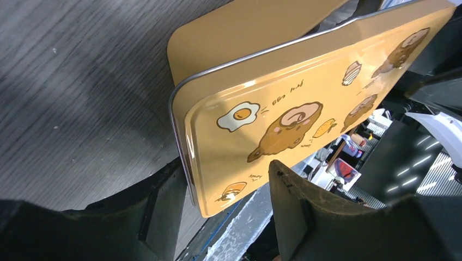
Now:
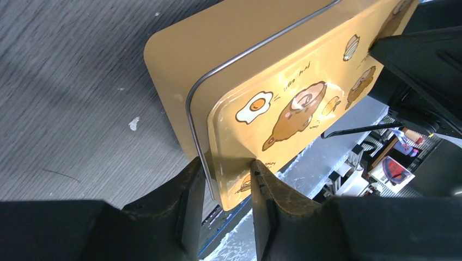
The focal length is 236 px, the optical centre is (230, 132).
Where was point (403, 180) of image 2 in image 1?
[352, 179]
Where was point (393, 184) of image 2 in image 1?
[345, 182]
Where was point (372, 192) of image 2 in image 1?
[336, 185]
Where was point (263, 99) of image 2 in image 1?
moved
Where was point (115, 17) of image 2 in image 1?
out of view
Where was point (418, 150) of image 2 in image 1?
[361, 152]
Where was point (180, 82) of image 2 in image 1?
[305, 18]
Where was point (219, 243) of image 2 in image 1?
[225, 230]
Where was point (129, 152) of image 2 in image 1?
hidden
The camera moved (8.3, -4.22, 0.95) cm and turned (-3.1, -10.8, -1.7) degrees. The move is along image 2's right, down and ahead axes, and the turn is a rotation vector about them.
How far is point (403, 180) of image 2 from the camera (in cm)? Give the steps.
In image 1: (352, 179)
Lens distortion: small
Corrected for the turn = (352, 179) rotated by (3.1, 10.8, 1.7) degrees = (412, 176)
Parallax in x = 412 - 403 = 9 px, too small to triangulate
Depth ≈ 214.7 cm
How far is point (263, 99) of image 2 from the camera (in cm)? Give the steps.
In image 1: it moved, so can't triangulate
Depth ≈ 10.8 cm
